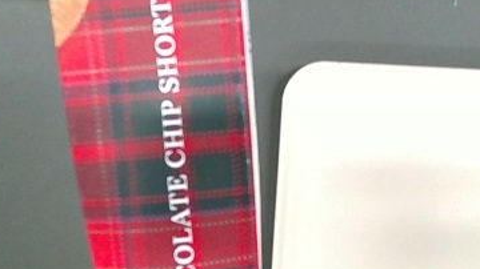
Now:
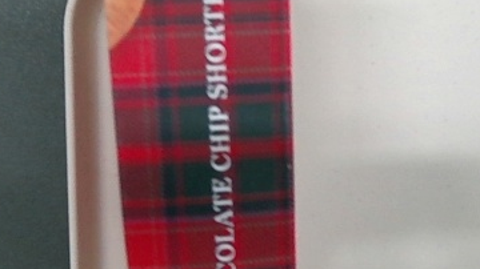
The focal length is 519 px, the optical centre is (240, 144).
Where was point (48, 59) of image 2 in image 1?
[273, 104]
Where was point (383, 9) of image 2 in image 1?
[412, 86]
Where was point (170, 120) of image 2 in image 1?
moved
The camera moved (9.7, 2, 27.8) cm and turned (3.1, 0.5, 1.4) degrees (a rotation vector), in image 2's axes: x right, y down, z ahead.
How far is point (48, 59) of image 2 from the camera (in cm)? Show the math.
Same point in image 1: (273, 104)
Lens distortion: small
Without the rotation = (273, 104) rotated by (-3.1, -0.5, -1.4) degrees = (268, 131)
Shift in x = 268 - 48 = 220 px
Pixels from centre = 268 - 240 = 28 px
Depth = (focal length · move right - pixels from centre · move ahead) / shift = (519 · 9.7 - 28 · 27.8) / 220 = (5034.3 - 778.4) / 220 = 4255.9 / 220 = 19.3 cm
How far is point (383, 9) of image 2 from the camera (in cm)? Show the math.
Same point in image 1: (412, 86)
Lens distortion: small
Without the rotation = (412, 86) rotated by (-3.1, -0.5, -1.4) degrees = (405, 110)
Shift in y = 110 - 9 = 101 px
Pixels from centre = 110 - 144 = -34 px
Depth = (focal length · move down - pixels from centre · move ahead) / shift = (519 · 2 - (-34) · 27.8) / 101 = (1038 - (-945.2)) / 101 = 1983.2 / 101 = 19.6 cm
